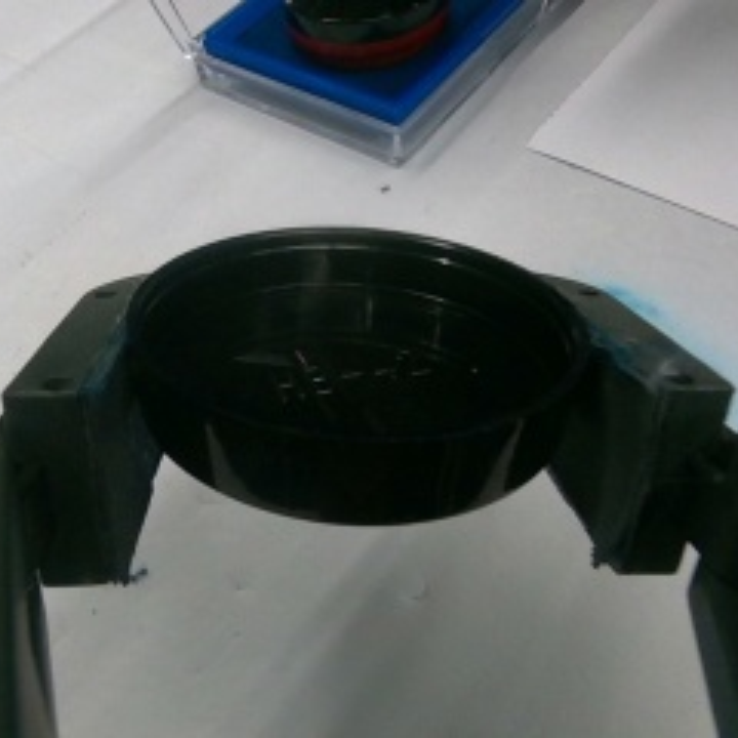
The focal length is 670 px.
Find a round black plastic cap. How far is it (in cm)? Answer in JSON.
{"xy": [355, 370], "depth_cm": 10.5}
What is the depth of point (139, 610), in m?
0.14
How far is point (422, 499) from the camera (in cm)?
7.4
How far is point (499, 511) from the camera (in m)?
0.14
